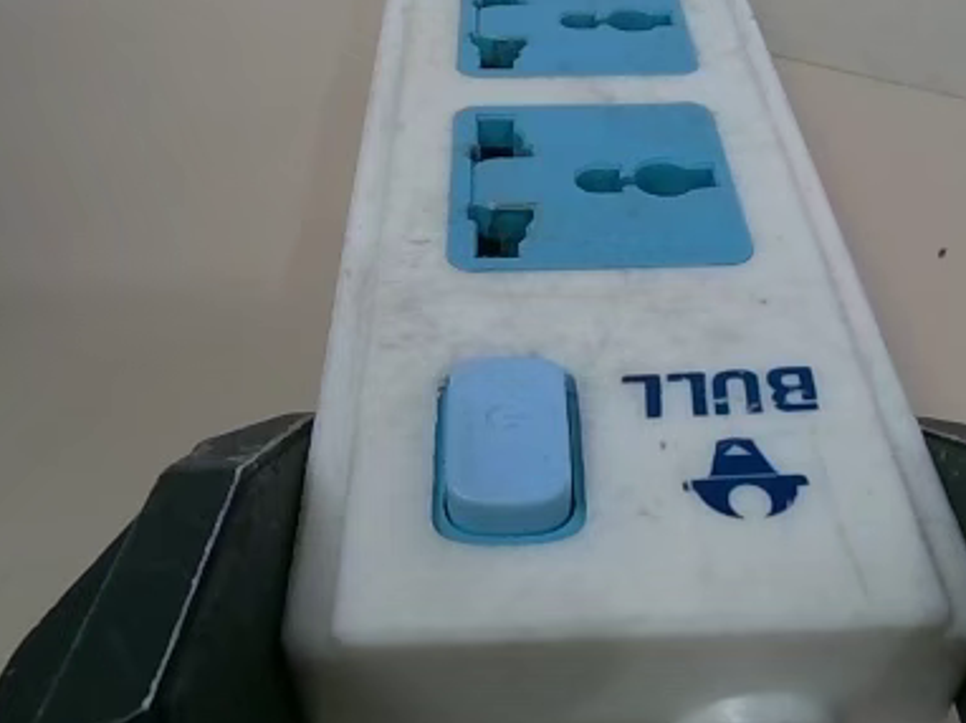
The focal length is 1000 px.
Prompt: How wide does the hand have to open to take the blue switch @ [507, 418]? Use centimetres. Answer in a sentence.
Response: For the blue switch @ [507, 418], the width is 1.1 cm.

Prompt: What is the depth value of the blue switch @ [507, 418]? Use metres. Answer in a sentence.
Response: The depth of the blue switch @ [507, 418] is 0.084 m.

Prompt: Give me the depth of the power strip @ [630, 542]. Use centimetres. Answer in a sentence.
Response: The range from the camera to the power strip @ [630, 542] is 7.9 cm.

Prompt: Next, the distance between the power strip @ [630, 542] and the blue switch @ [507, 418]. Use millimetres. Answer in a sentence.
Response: Going straight from the power strip @ [630, 542] to the blue switch @ [507, 418] covers 15 mm.

